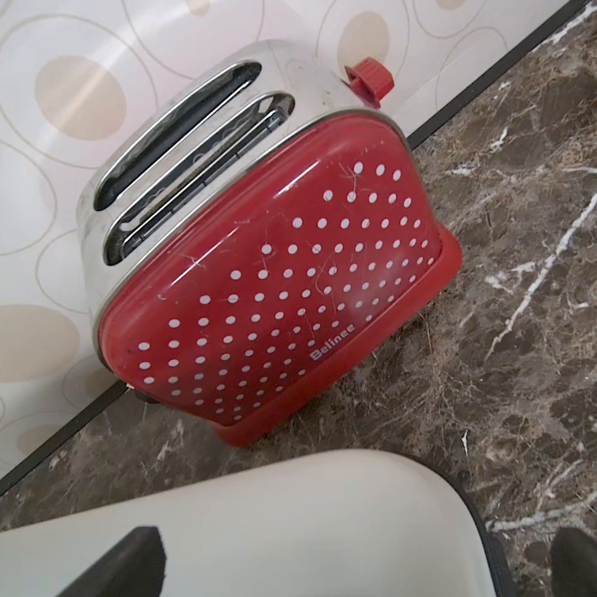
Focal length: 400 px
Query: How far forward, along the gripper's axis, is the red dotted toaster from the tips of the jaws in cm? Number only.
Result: 17.2
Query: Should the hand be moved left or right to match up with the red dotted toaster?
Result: left
